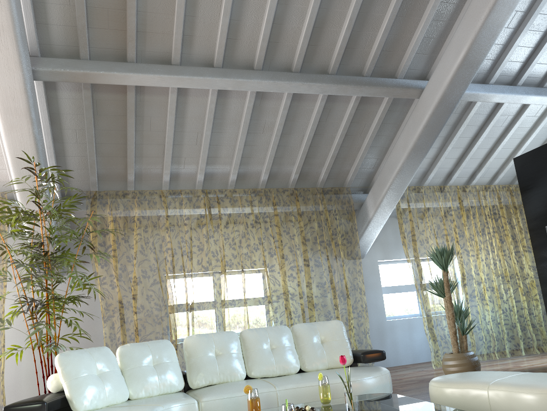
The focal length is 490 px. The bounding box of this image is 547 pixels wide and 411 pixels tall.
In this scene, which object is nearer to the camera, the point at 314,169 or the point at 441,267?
the point at 441,267

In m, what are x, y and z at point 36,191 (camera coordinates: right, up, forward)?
(-2.06, 0.13, 4.29)

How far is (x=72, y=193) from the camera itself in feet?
20.0

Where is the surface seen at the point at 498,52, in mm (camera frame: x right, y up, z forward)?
(2655, 1805, 5826)

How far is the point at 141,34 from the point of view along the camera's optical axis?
470 centimetres

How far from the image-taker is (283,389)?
3659 mm

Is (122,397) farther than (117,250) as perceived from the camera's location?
No

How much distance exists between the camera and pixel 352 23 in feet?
16.5

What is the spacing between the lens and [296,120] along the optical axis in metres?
5.96

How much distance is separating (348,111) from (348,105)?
73 millimetres

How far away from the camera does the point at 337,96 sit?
5.81 m

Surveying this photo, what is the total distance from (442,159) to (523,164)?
1.08 meters

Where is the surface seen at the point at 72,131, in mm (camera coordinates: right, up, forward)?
(-2185, 800, 5382)

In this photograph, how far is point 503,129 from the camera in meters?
6.94

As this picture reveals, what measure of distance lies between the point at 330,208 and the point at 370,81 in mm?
7011

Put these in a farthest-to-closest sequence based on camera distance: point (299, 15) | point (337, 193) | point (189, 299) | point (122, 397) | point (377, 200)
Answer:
point (337, 193)
point (189, 299)
point (377, 200)
point (299, 15)
point (122, 397)

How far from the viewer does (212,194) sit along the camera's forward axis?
40.3ft

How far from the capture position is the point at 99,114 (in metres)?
5.28

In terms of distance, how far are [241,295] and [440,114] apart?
7413mm

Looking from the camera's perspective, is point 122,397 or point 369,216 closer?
point 122,397

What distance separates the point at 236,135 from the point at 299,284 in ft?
33.6

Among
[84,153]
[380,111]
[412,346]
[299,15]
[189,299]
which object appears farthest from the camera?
[189,299]

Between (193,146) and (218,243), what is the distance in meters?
6.24
